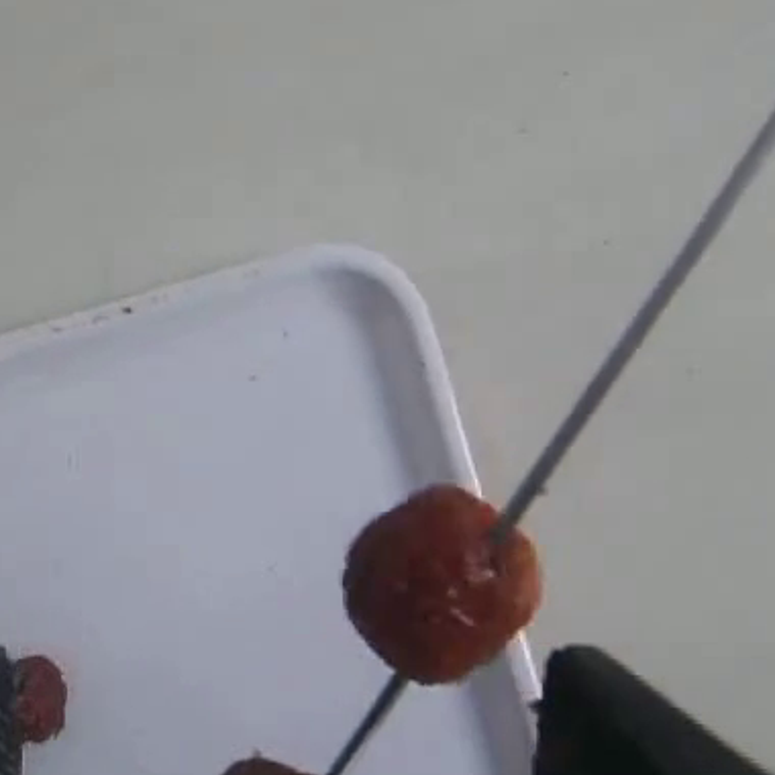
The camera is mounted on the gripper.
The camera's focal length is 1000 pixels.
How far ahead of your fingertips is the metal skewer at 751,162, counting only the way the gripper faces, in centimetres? 19.8 centimetres.
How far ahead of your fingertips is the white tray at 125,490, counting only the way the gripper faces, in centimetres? 17.7 centimetres.
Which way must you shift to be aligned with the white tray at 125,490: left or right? Left.
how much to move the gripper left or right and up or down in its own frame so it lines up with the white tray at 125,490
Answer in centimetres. 4.4 centimetres left, 4.6 centimetres down.
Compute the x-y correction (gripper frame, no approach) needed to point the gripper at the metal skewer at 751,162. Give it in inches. 5.4 inches right, 1.8 inches up.
